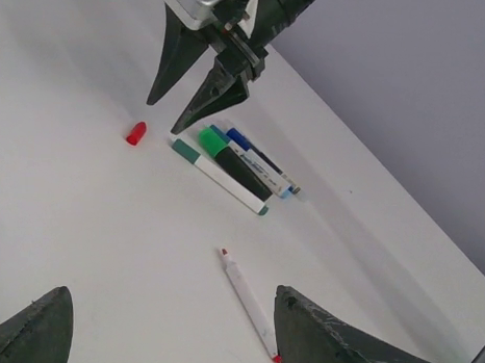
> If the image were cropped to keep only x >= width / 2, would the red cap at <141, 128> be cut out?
yes
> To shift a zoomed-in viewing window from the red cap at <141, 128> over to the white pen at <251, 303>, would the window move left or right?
right
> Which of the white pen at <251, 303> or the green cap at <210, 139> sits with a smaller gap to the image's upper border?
the green cap
